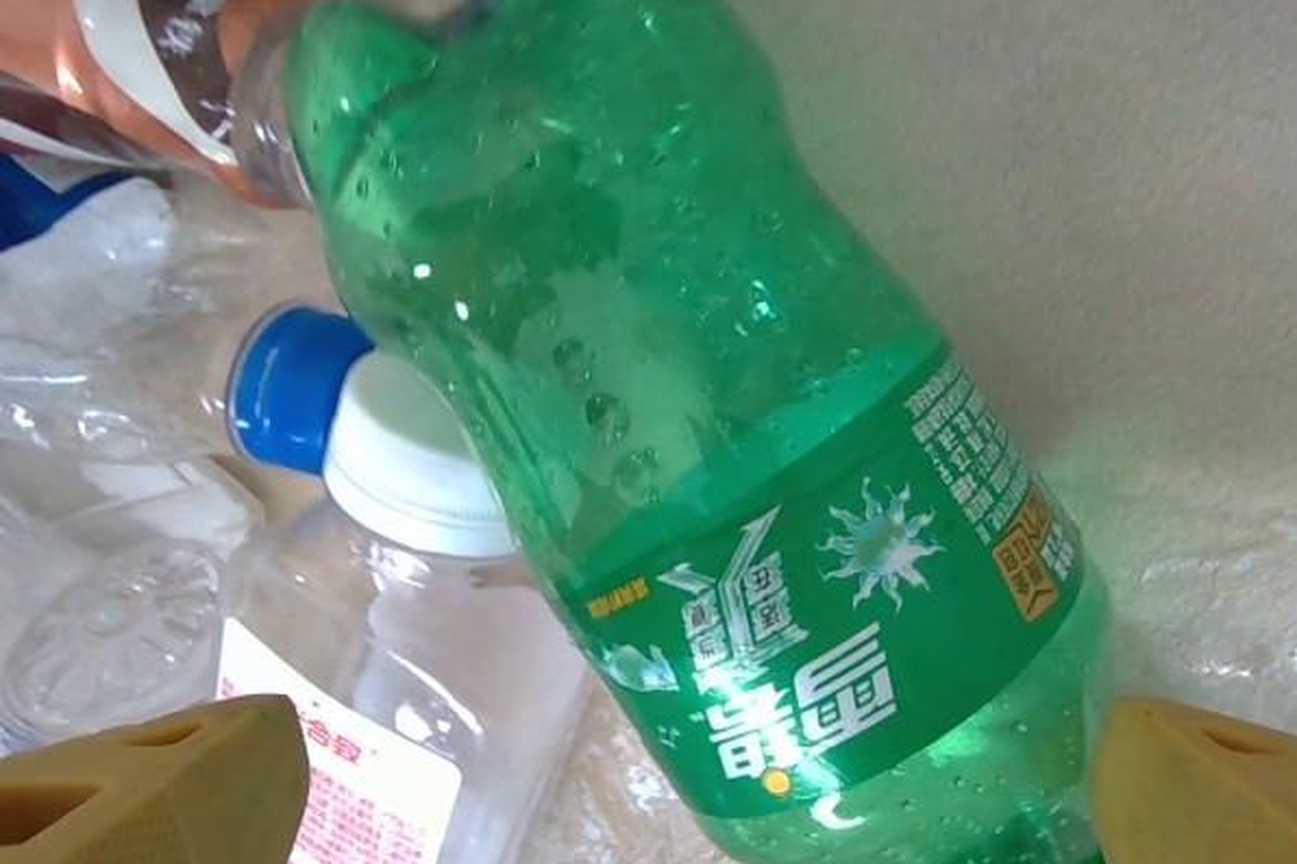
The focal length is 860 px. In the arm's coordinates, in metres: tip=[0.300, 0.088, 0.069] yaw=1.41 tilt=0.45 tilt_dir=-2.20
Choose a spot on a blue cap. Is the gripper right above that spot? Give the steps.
Blue cap: pixel (297, 358)
Where the gripper would land: (837, 540)
Error right in the image ≈ -0.089 m
Error up in the image ≈ 0.030 m
Image right, in the arm's axes = (cos(yaw), sin(yaw)) = (cos(1.41), sin(1.41)) = (0.160, 0.987)
Image up, in the arm's axes = (-sin(yaw), cos(yaw)) = (-0.987, 0.160)
Move = error right × image right + error up × image up = -0.089 × (0.160, 0.987) + 0.030 × (-0.987, 0.160) = (-0.044, -0.083) m
Goal = tip + move = (0.300, 0.088) + (-0.044, -0.083) = (0.256, 0.005) m
Distance to move = √((-0.044)² + (-0.083)²) = 0.094 m
Lined up (within 0.02 m)? 0.094 ≥ 0.02, so no
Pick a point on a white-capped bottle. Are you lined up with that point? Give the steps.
White-capped bottle: pixel (388, 608)
Where the gripper would land: (837, 540)
Error right in the image ≈ -0.062 m
Error up in the image ≈ -0.006 m
Image right, in the arm's axes = (cos(yaw), sin(yaw)) = (cos(1.41), sin(1.41)) = (0.160, 0.987)
Image up, in the arm's axes = (-sin(yaw), cos(yaw)) = (-0.987, 0.160)
Move = error right × image right + error up × image up = -0.062 × (0.160, 0.987) + (-0.006) × (-0.987, 0.160) = (-0.004, -0.062) m
Goal = tip + move = (0.300, 0.088) + (-0.004, -0.062) = (0.296, 0.026) m
Distance to move = √((-0.004)² + (-0.062)²) = 0.062 m
Lined up (within 0.02 m)? 0.062 ≥ 0.02, so no
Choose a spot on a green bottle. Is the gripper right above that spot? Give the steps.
Green bottle: pixel (806, 553)
Where the gripper would land: (837, 540)
Error right in the image ≈ 0.012 m (measured parallel to the ground, though from here the point appears left of the landing spot)
Error up in the image ≈ 0.022 m
Image right, in the arm's axes = (cos(yaw), sin(yaw)) = (cos(1.41), sin(1.41)) = (0.160, 0.987)
Image up, in the arm's axes = (-sin(yaw), cos(yaw)) = (-0.987, 0.160)
Move = error right × image right + error up × image up = 0.012 × (0.160, 0.987) + 0.022 × (-0.987, 0.160) = (-0.020, 0.015) m
Goal = tip + move = (0.300, 0.088) + (-0.020, 0.015) = (0.280, 0.103) m
Distance to move = √((-0.020)² + 0.015²) = 0.025 m
Lined up (within 0.02 m)? 0.025 ≥ 0.02, so no
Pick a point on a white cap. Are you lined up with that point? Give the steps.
White cap: pixel (403, 475)
Where the gripper would land: (837, 540)
Error right in the image ≈ -0.054 m
Error up in the image ≈ 0.019 m
Image right, in the arm's axes = (cos(yaw), sin(yaw)) = (cos(1.41), sin(1.41)) = (0.160, 0.987)
Image up, in the arm's axes = (-sin(yaw), cos(yaw)) = (-0.987, 0.160)
Move = error right × image right + error up × image up = -0.054 × (0.160, 0.987) + 0.019 × (-0.987, 0.160) = (-0.027, -0.050) m
Goal = tip + move = (0.300, 0.088) + (-0.027, -0.050) = (0.273, 0.038) m
Distance to move = √((-0.027)² + (-0.050)²) = 0.057 m
Lined up (within 0.02 m)? 0.057 ≥ 0.02, so no
